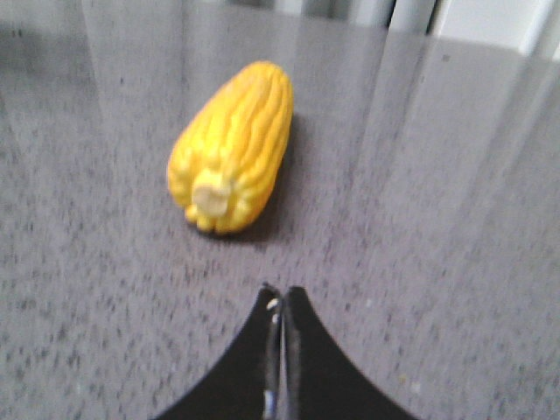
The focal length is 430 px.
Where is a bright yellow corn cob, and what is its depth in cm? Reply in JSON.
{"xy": [226, 157], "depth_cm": 18.6}
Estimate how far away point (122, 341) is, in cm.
15.7
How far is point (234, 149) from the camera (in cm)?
18.8
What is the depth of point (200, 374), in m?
0.150
